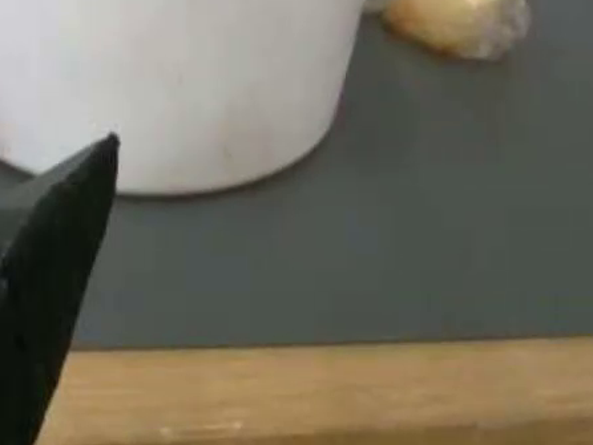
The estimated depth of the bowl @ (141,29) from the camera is 214 mm.
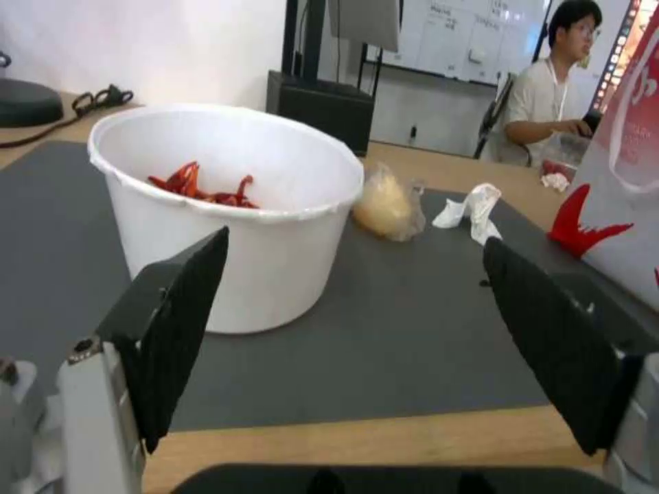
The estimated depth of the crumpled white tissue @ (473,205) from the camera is 480 mm.
